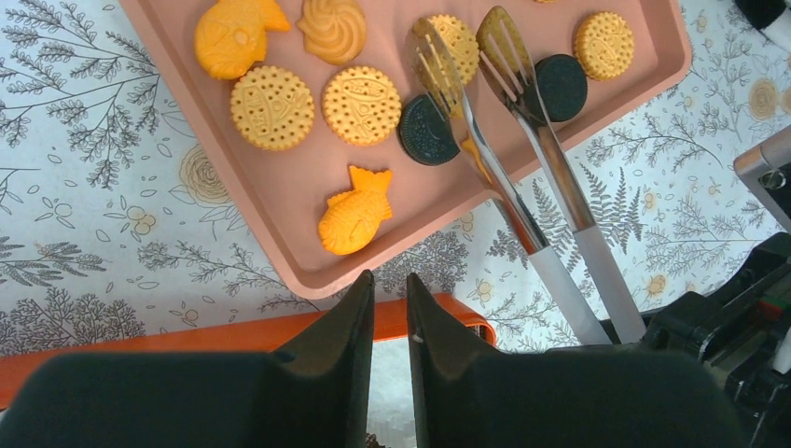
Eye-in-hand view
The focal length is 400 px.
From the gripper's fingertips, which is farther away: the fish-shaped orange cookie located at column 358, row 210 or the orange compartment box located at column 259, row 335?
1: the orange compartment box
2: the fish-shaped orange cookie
1
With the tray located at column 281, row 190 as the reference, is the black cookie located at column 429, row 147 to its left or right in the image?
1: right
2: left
1
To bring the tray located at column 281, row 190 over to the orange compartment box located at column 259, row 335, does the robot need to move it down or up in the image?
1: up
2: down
2
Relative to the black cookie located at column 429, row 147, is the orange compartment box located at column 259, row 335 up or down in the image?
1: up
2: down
2
